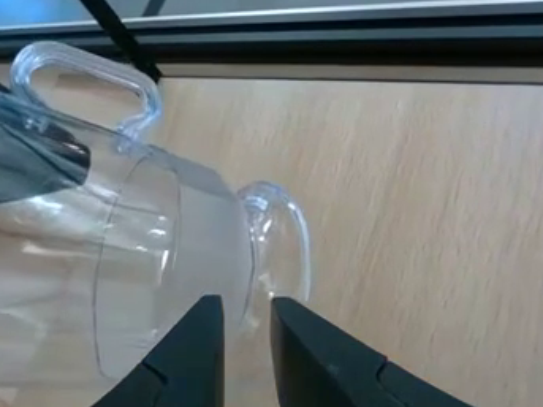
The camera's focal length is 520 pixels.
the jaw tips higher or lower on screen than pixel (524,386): Higher
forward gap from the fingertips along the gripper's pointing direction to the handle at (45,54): 64 mm
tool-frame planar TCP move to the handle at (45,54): Left by 59 mm, up by 51 mm
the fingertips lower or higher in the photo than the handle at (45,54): Lower
